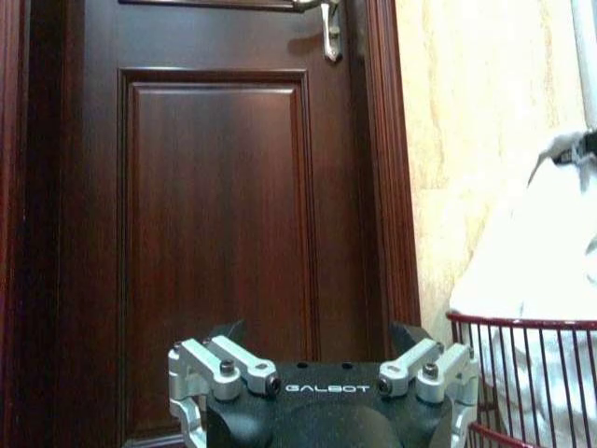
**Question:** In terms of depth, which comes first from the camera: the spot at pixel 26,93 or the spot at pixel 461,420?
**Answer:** the spot at pixel 461,420

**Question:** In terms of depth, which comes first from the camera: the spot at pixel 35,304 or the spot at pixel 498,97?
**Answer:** the spot at pixel 35,304

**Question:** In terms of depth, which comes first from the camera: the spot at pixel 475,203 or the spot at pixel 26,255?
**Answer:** the spot at pixel 26,255

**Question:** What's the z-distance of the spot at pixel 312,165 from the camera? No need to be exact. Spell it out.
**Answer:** twenty-nine inches

